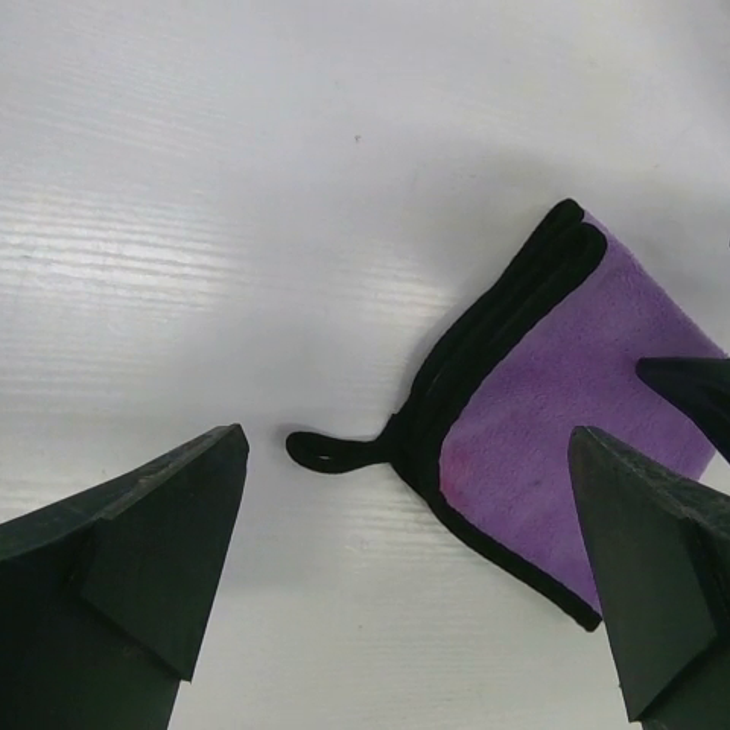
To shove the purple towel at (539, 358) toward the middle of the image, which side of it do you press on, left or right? right
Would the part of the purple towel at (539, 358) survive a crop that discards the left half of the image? yes
